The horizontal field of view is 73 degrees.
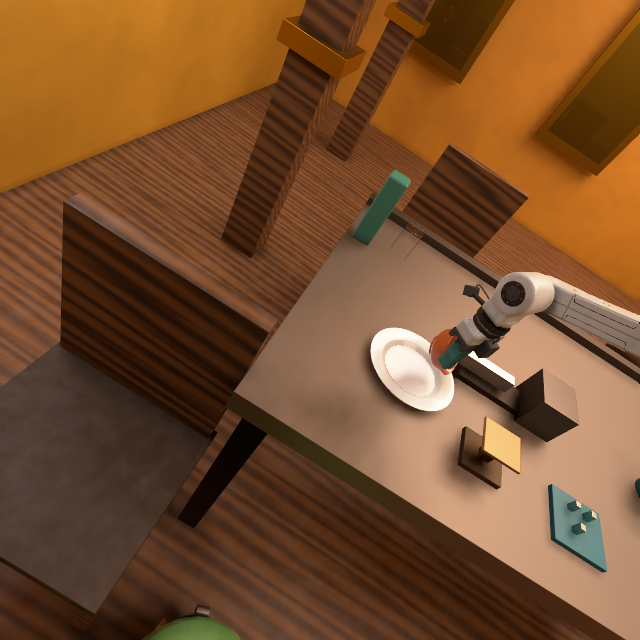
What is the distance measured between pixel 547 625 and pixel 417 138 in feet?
12.37

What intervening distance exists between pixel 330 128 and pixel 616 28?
2.21m

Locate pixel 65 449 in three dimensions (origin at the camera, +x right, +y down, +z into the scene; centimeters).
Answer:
(-50.9, 25.9, 85.9)

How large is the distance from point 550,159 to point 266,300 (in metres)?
3.16

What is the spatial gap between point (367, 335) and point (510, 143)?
3.59 m

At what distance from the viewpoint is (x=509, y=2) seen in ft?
10.52

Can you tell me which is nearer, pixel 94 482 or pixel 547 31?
pixel 94 482

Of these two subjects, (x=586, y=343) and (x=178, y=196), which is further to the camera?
(x=178, y=196)

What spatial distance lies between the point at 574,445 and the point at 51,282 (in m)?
1.81

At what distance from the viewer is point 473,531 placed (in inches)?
31.99

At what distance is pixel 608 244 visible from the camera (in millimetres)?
4026

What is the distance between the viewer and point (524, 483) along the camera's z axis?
94.8 centimetres

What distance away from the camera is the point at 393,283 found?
3.999 ft

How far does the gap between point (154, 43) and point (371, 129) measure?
2.40m

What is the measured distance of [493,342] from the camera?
2.724 ft

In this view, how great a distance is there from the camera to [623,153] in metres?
3.58

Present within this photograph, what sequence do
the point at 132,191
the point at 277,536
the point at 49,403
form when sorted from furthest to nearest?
the point at 132,191 > the point at 277,536 > the point at 49,403

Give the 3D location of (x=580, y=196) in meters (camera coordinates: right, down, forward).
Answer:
(2.348, -1.113, 3.874)

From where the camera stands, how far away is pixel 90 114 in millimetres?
1978

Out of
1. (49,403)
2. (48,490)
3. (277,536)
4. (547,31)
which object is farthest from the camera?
(547,31)

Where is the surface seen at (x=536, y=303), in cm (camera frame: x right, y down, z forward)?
(37.4, -2.8, 74.2)

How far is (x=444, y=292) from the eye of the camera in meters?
1.31

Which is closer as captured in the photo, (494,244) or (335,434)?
(335,434)
